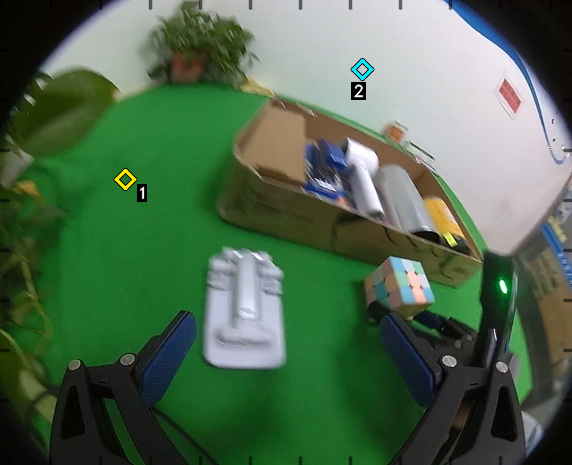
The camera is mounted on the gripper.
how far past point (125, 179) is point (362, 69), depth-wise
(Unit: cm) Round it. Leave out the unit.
45
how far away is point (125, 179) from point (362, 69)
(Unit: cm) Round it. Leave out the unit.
100
